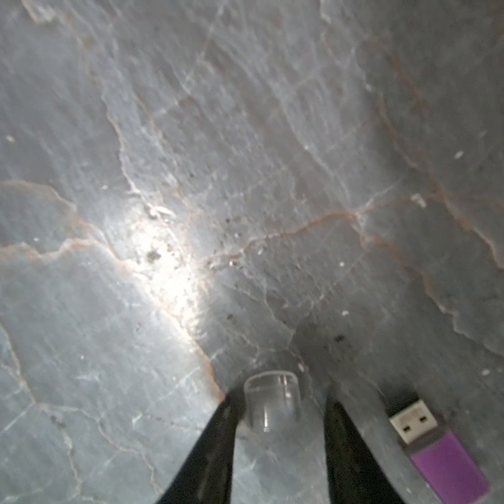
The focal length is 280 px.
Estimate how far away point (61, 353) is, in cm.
8.8
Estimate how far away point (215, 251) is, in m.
0.08
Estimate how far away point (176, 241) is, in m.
0.08
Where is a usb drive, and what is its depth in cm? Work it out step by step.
Position in the image: (454, 476)
Edge pixels: (418, 470), (458, 441)
Apparent size = √((458 - 418)² + (470 - 441)²) = 49 px
Real size ≈ 1.6 cm
Distance from the camera = focal length · real size / apparent size = 280 · 1.6 / 49 = 9.1 cm
